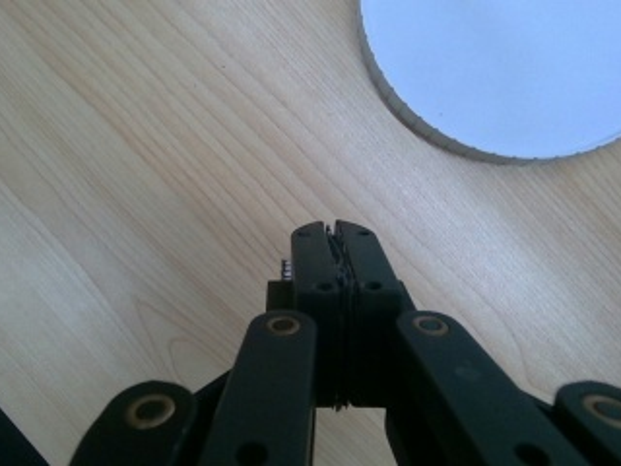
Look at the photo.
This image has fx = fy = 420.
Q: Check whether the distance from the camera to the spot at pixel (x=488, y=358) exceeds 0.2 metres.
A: No.
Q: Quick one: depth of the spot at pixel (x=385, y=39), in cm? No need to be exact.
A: 21
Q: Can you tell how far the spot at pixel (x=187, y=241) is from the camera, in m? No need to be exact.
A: 0.23
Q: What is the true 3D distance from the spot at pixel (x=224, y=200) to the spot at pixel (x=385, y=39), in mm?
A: 116
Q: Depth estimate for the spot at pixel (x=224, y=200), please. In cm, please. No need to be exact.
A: 23
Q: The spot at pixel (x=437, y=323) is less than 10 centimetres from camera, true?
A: Yes.
